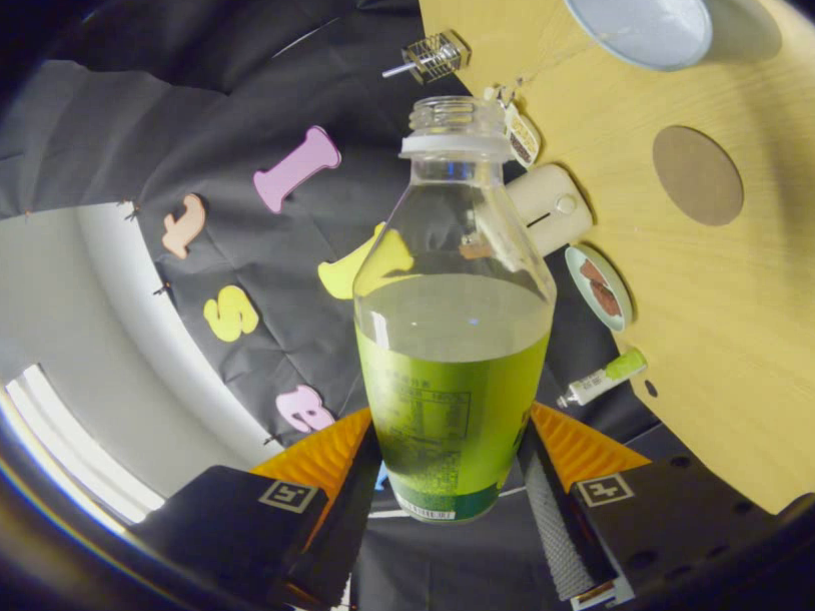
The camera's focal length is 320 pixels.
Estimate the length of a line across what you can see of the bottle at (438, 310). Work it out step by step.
Real size ≈ 5.2 cm
Edge pixels: (355, 326), (556, 289)
Size in pixels = √((556 − 355)² + (326 − 289)²) = 204 px
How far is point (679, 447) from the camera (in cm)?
58.2
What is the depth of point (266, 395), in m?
0.957
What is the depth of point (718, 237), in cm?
22.1
